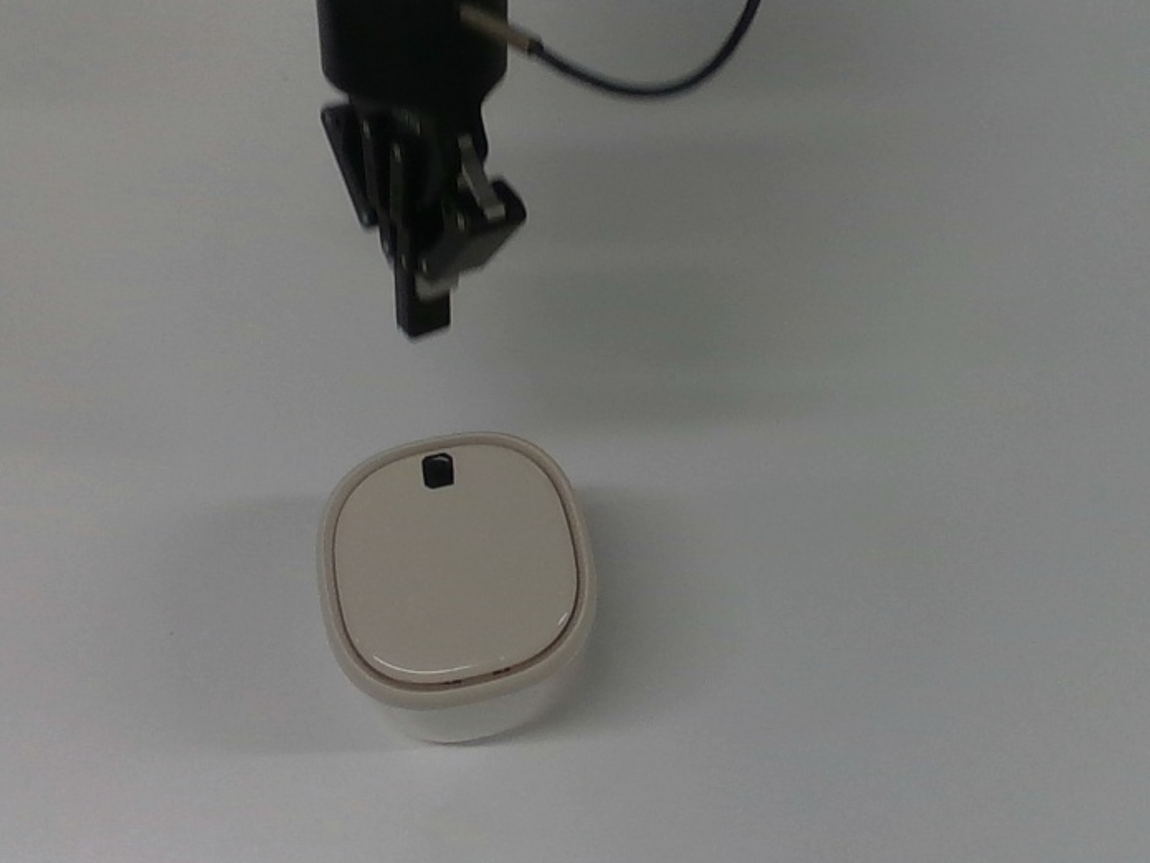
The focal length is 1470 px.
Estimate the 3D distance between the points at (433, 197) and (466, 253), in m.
0.03
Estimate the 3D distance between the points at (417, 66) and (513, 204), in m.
0.07
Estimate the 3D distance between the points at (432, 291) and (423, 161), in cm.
7.3
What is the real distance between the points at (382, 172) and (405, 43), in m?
0.08
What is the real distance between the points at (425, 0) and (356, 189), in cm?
13.0
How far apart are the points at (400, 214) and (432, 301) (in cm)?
5.1
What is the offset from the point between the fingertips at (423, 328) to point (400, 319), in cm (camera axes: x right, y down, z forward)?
-0.9, -0.4, -1.0
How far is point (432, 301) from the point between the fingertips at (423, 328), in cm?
2.7
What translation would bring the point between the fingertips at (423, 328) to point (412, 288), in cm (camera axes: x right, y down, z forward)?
-0.2, -1.7, -2.4
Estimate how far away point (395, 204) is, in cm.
61.3
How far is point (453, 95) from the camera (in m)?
0.57
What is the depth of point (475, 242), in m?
0.59
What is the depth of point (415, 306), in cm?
65.3
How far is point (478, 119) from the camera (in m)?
0.58
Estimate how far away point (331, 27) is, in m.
0.56
